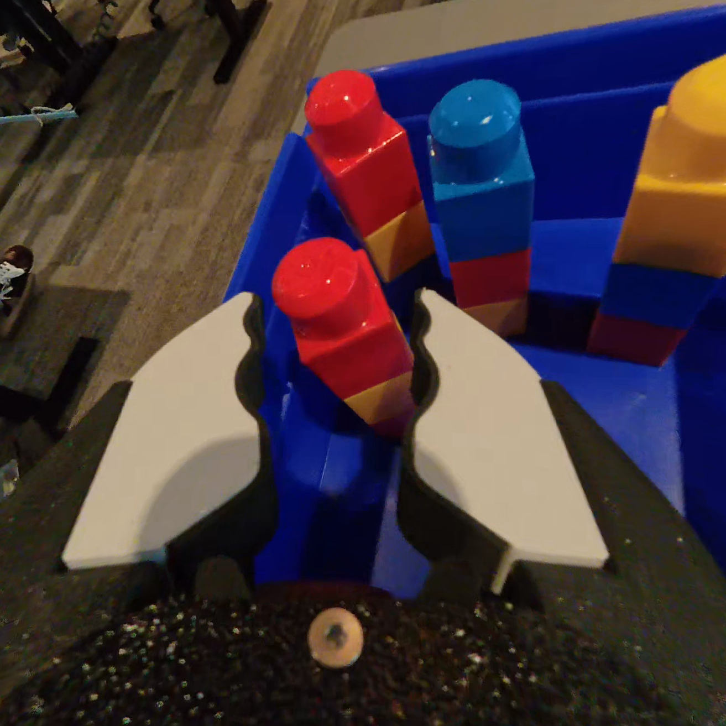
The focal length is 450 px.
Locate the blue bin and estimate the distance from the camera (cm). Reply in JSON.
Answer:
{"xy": [614, 81], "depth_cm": 18.4}

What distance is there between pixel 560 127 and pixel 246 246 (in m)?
0.155

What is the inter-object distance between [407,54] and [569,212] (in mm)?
217

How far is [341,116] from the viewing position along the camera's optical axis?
5.92 inches

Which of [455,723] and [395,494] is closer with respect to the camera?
[455,723]

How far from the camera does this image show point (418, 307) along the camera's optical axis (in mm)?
125

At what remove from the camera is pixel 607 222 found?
0.248 meters

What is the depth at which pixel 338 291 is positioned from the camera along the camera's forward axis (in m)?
0.123

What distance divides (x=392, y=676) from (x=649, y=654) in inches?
1.24

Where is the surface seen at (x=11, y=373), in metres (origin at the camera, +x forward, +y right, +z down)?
(1.561, -1.284, 0.030)

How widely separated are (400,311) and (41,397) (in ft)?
5.426

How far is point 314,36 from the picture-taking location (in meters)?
1.806

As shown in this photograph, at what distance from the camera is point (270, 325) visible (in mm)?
192

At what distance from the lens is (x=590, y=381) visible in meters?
0.221

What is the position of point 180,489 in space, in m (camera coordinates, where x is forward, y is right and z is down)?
(0.071, -0.029, 0.020)

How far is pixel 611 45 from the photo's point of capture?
6.77 inches
